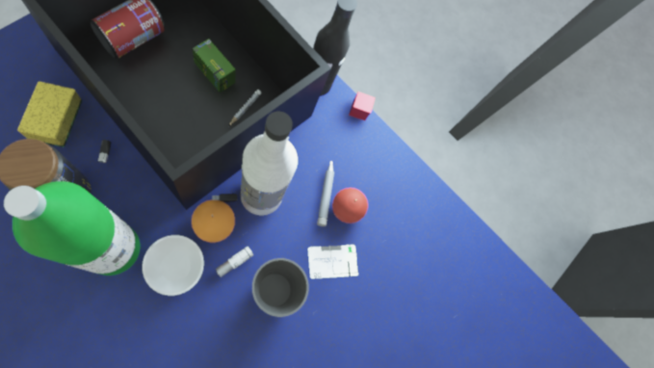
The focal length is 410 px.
Along the camera's viewing axis, the can @ 128,25 is 705 millimetres out.
The card @ 332,261 sits 733 millimetres from the camera.
The sponge @ 50,114 appears at a camera distance of 659 millimetres.
From pixel 201,198 to the can @ 128,25 it is 335 millimetres.
From the viewpoint of this photo, the cup @ 280,287 is 696 millimetres away.
